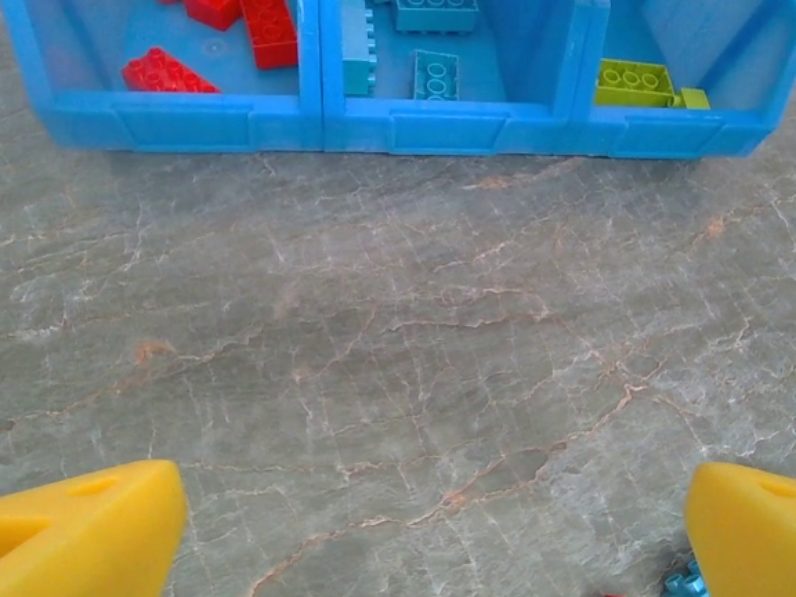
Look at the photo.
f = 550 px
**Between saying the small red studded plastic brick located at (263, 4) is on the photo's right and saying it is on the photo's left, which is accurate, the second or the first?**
The second.

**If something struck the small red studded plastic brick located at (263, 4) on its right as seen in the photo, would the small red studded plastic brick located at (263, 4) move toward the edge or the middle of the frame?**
The edge.

